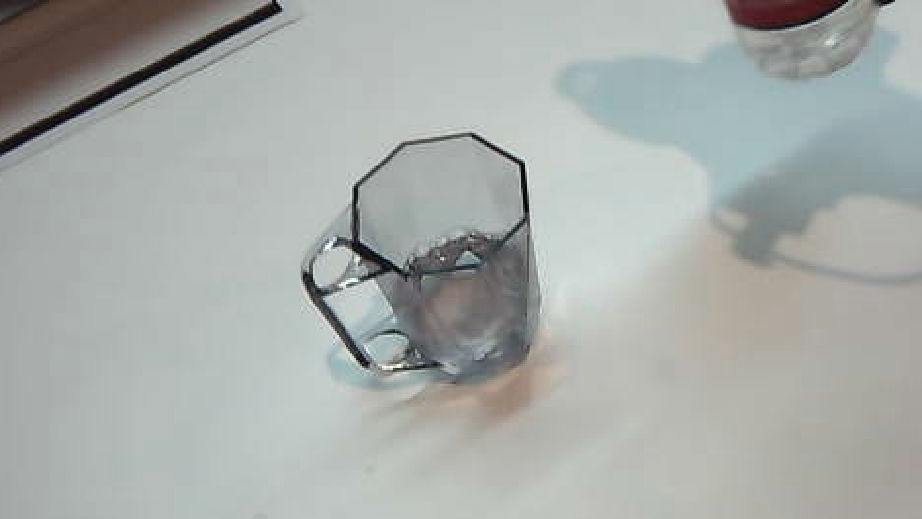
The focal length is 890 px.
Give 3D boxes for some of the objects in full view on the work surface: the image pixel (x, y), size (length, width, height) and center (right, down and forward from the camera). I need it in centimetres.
1. clear glass mug: [441, 226], [15.0, 8.3, 10.3], [-3.2, 0.4, 43.9] cm

